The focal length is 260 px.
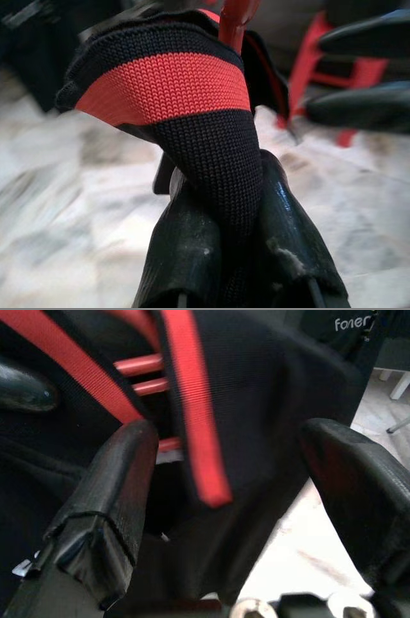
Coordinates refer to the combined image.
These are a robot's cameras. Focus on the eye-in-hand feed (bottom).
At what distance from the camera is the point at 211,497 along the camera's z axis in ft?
0.409

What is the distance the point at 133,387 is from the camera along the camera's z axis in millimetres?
109

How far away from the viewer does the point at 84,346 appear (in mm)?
95

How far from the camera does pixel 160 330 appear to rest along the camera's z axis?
9.9 centimetres

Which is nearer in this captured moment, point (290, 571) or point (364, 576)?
point (364, 576)

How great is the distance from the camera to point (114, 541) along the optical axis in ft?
0.206

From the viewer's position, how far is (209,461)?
0.119m

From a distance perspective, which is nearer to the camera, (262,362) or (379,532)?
(379,532)

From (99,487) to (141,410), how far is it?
2.27 inches

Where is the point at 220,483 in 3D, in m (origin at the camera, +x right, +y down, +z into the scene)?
(0.008, 0.010, 0.125)

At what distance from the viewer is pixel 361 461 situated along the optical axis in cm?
6.8

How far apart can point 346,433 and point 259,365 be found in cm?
5.5

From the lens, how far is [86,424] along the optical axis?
0.366 ft

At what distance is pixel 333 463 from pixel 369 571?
3.1cm

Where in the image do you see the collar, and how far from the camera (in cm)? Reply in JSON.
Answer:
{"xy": [191, 426], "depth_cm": 11.1}

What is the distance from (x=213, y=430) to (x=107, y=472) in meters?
0.059

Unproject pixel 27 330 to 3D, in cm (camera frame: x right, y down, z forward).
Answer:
(-6.1, -4.6, 8.9)

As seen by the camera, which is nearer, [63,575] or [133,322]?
[63,575]
